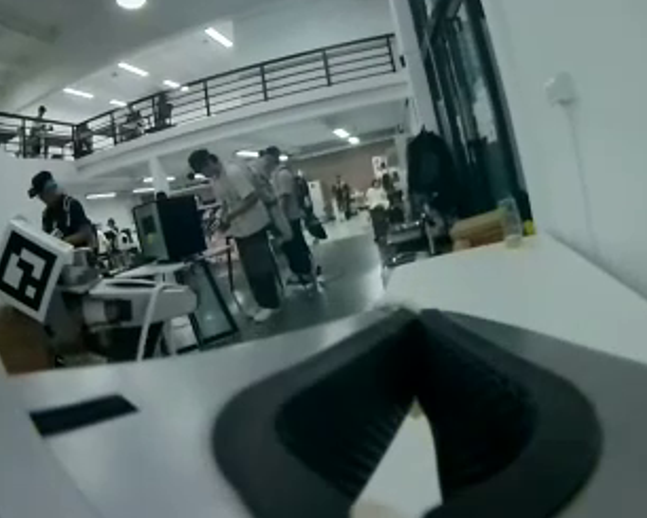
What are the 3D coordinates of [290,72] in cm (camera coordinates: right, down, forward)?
(-84.2, -362.4, 575.3)

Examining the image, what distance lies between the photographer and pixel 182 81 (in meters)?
6.453

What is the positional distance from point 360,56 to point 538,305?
615.2 cm

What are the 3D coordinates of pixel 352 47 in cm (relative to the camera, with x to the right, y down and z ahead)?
(36.1, -404.9, 526.7)

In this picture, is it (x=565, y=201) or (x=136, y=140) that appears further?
(x=136, y=140)

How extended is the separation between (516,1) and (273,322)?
3278mm

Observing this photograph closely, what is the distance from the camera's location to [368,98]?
528.6cm

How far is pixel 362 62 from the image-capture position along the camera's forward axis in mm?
5321

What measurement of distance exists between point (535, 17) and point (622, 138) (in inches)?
19.40

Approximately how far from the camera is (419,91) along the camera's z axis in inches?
170.76

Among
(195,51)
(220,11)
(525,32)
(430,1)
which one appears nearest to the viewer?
(525,32)

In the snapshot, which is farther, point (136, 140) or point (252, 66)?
point (136, 140)

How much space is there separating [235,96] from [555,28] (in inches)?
265.57

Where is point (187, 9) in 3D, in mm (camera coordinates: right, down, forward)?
(-3290, -4867, 5408)

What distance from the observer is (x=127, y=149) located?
6771mm

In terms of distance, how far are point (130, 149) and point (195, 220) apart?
5.600 m

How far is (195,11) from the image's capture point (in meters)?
5.461

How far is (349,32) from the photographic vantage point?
520.1 cm

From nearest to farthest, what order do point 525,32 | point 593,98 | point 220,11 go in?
point 593,98 → point 525,32 → point 220,11

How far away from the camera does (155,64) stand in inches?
255.11

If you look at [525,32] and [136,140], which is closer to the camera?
[525,32]

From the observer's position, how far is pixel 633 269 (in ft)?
1.830

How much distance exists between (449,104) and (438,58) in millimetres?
613
